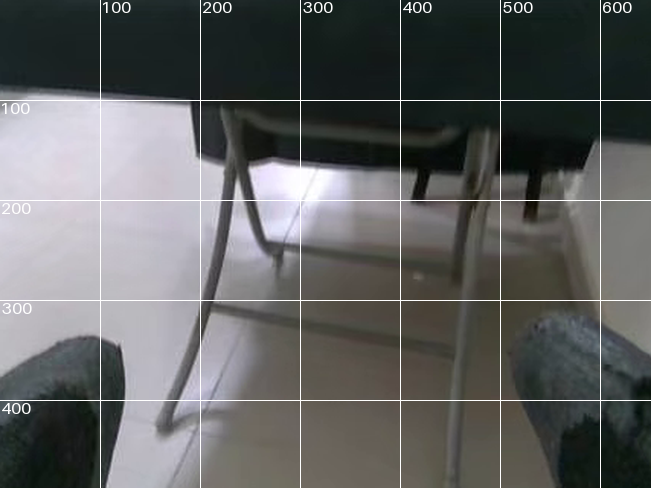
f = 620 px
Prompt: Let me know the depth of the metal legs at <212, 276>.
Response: Its depth is about 1.079 m.

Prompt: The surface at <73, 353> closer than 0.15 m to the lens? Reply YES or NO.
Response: YES

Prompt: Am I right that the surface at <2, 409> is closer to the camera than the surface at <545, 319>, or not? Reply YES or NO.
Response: YES

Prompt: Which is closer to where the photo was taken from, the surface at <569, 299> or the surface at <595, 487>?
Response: Pretty sure it's the surface at <595, 487>.

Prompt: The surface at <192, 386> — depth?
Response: The surface at <192, 386> sits about 1.012 m away.

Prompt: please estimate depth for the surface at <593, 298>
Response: Estimated at 1.136 m.

